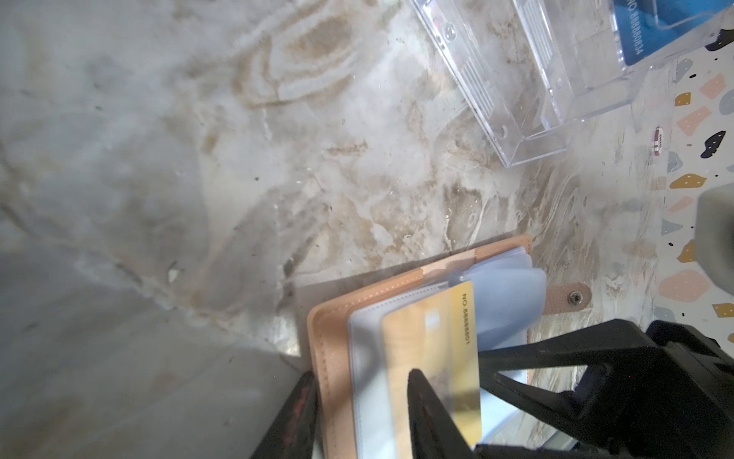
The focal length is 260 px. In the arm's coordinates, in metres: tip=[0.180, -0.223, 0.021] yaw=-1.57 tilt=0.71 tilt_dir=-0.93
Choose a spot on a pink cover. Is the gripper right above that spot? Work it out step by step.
Pink cover: pixel (329, 337)
Going straight down, the gripper lands at: (353, 384)
Gap right in the image ≈ -0.009 m
Gap up in the image ≈ 0.018 m
Image right, in the arm's axes = (cos(yaw), sin(yaw)) = (cos(-1.57), sin(-1.57)) = (0.001, -1.000)
Image up, in the arm's axes = (-sin(yaw), cos(yaw)) = (1.000, 0.001)
Move = gap right × image right + gap up × image up = -0.009 × (0.001, -1.000) + 0.018 × (1.000, 0.001) = (0.018, 0.009) m
Target = tip + move = (0.180, -0.223) + (0.018, 0.009) = (0.198, -0.214) m
Distance to move = √(0.018² + 0.009²) = 0.02012 m
Lined up (within 0.02 m)? 0.02012 ≥ 0.02, so no
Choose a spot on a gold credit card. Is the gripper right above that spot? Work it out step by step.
Gold credit card: pixel (429, 329)
Going straight down, the gripper lands at: (353, 384)
Gap right in the image ≈ 0.037 m
Gap up in the image ≈ 0.013 m
Image right, in the arm's axes = (cos(yaw), sin(yaw)) = (cos(-1.57), sin(-1.57)) = (0.001, -1.000)
Image up, in the arm's axes = (-sin(yaw), cos(yaw)) = (1.000, 0.001)
Move = gap right × image right + gap up × image up = 0.037 × (0.001, -1.000) + 0.013 × (1.000, 0.001) = (0.013, -0.037) m
Target = tip + move = (0.180, -0.223) + (0.013, -0.037) = (0.193, -0.260) m
Distance to move = √(0.013² + (-0.037)²) = 0.039 m
Lined up (within 0.02 m)? 0.039 ≥ 0.02, so no
